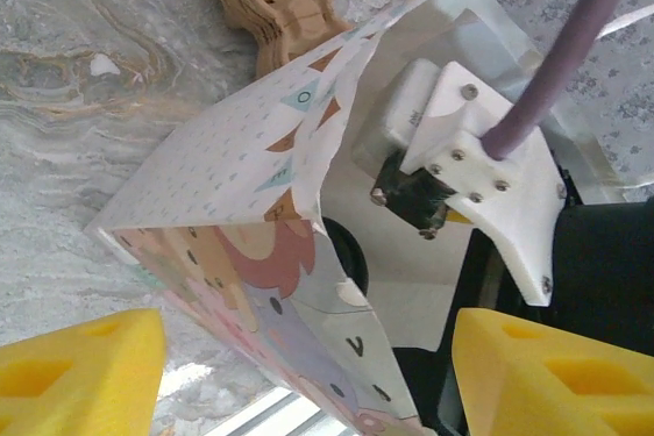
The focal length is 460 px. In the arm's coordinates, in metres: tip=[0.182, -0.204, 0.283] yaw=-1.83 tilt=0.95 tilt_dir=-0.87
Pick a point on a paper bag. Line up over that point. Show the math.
Paper bag: at (222, 211)
Spot straight below the gripper: (53, 305)
Error right in the picture ≈ 0.019 m
Error up in the picture ≈ 0.038 m
Picture right, in the arm's axes = (cos(yaw), sin(yaw)) = (cos(-1.83), sin(-1.83)) = (-0.256, -0.967)
Picture up, in the arm's axes = (-sin(yaw), cos(yaw)) = (0.967, -0.256)
Move = error right * picture right + error up * picture up = 0.019 * (-0.256, -0.967) + 0.038 * (0.967, -0.256) = (0.032, -0.028) m
Target = tip + move = (0.182, -0.204) + (0.032, -0.028) = (0.214, -0.232) m
Distance to move = sqrt(0.032^2 + (-0.028)^2) = 0.043 m
Lined up before the move (within 0.02 m)? 0.043 >= 0.02, so no
